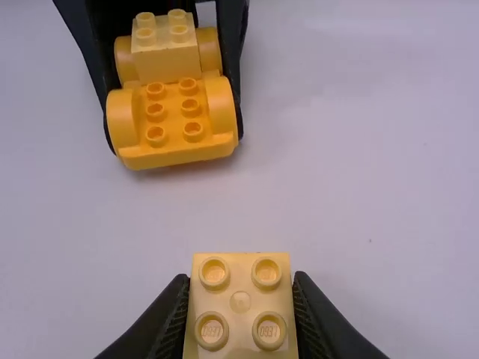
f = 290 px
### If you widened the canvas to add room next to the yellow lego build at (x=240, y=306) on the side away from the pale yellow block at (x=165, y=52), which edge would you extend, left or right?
right

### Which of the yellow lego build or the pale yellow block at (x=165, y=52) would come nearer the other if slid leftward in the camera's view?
the yellow lego build

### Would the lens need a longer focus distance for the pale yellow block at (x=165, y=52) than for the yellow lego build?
yes

